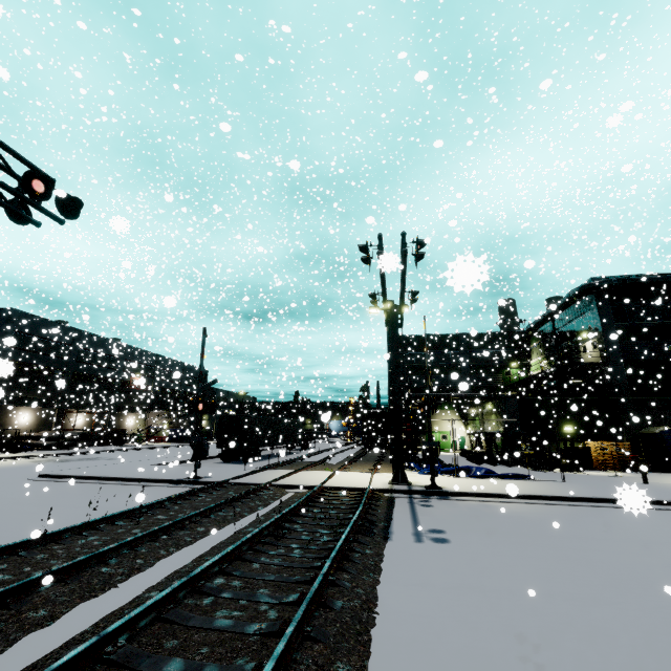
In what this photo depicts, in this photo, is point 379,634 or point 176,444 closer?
point 379,634

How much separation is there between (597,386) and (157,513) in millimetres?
32765

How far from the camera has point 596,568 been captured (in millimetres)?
6828

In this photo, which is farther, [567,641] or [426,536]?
[426,536]

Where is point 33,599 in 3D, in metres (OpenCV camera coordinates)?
(-4.65, 4.05, 5.15)

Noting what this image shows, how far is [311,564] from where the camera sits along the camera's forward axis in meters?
6.53

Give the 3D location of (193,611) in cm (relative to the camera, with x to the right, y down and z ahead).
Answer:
(-207, 402, 488)

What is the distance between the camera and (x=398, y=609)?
203 inches

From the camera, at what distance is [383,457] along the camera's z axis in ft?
97.3

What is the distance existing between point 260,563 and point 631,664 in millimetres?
5707

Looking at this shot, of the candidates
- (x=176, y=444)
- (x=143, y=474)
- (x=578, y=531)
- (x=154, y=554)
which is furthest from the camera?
(x=176, y=444)

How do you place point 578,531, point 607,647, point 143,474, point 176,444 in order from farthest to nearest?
point 176,444, point 143,474, point 578,531, point 607,647

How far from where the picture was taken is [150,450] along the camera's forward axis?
3984 centimetres

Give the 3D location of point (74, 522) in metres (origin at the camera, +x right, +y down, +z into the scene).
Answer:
(-7.45, 5.35, 9.59)

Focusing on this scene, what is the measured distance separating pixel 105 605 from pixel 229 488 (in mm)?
9863

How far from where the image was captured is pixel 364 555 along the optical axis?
7.22 m

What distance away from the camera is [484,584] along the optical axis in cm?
604

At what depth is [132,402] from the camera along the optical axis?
53.9 metres

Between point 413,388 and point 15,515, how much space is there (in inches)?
1543

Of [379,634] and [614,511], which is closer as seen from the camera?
[379,634]

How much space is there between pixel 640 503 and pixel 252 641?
460cm

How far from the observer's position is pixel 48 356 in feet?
135

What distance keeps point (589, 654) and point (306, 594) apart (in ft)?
12.3
